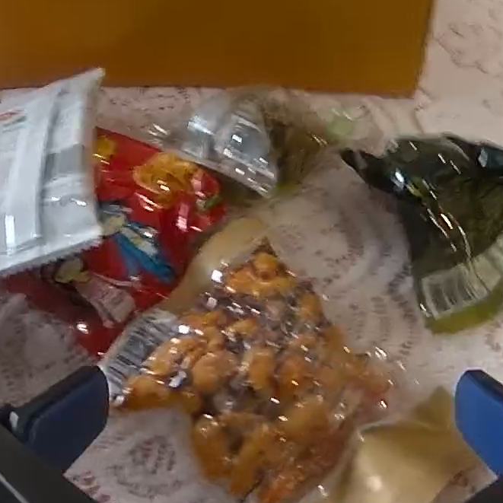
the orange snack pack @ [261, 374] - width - 0.062 meters
